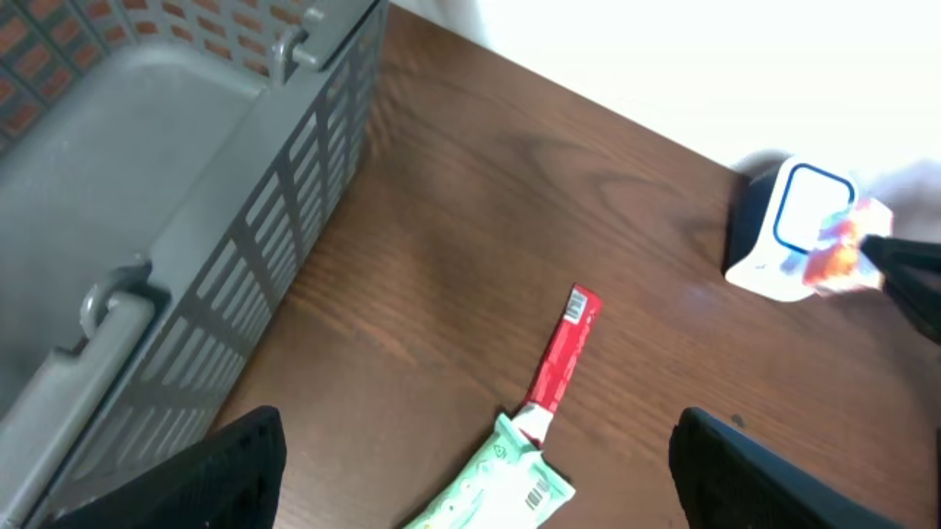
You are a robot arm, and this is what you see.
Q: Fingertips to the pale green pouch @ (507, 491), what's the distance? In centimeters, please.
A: 30.8 centimeters
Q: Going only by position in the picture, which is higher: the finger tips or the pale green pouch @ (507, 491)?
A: the finger tips
